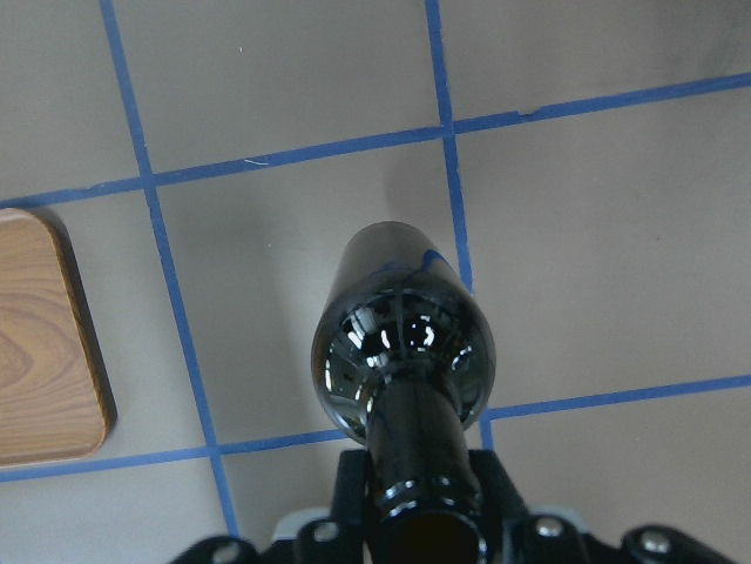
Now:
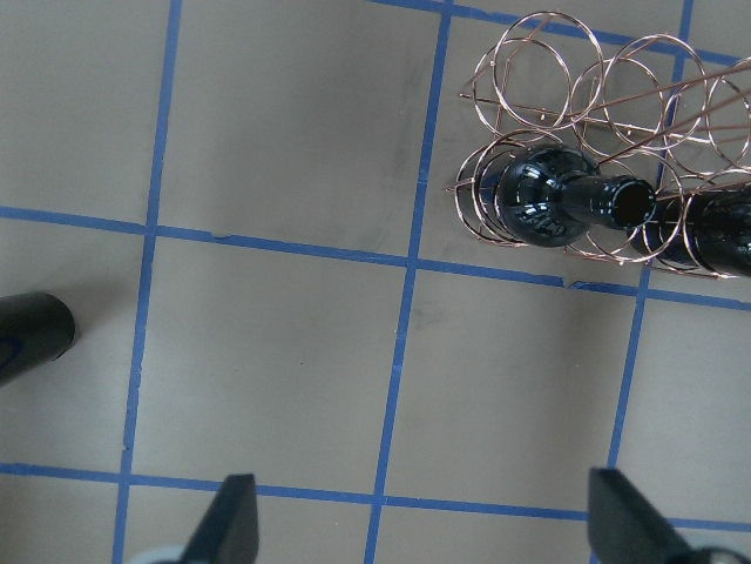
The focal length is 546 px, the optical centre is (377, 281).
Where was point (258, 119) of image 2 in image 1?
out of view
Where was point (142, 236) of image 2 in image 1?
[440, 140]
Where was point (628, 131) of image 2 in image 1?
out of view
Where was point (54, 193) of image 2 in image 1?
[332, 118]
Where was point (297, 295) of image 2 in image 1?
[634, 157]
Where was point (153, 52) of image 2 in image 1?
out of view
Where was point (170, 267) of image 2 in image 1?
[479, 166]
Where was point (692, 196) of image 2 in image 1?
out of view
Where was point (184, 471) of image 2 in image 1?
[543, 392]
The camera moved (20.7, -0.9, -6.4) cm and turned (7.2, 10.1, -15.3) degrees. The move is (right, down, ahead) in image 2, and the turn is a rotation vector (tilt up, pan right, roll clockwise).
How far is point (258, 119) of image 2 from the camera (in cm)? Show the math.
Match in image 1: out of view, so can't triangulate
Depth by eye ≈ 49.7 cm
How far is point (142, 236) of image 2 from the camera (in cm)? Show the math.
Match in image 1: (440, 140)
Lens distortion: small
Without the rotation = (440, 140) rotated by (-7.2, -10.1, 15.3) degrees = (369, 220)
Disparity in x = 369 - 142 = 227 px
Pixels from centre = 369 - 377 = -8 px
Depth = (focal length · move right - pixels from centre · move ahead) / disparity = (546 · 20.7 - (-8) · (-6.4)) / 227 = (11302.2 - 51.2) / 227 = 11251 / 227 = 49.6 cm
